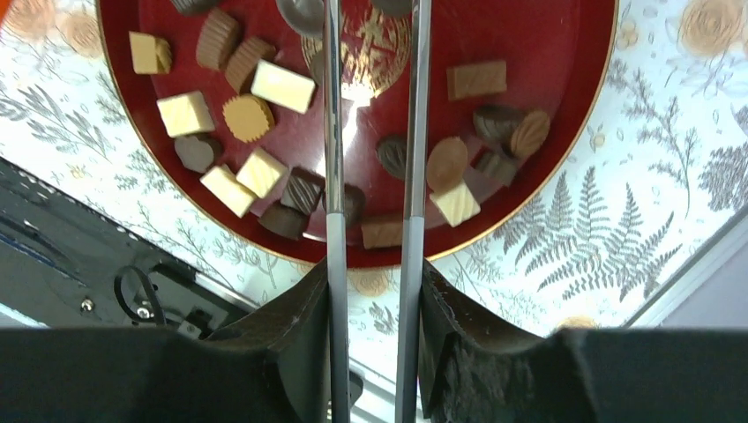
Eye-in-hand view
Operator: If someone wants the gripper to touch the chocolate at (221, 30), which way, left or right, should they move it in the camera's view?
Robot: left
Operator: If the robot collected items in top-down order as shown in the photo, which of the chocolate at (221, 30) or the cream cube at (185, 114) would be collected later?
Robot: the cream cube
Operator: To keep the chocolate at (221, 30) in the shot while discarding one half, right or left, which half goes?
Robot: right
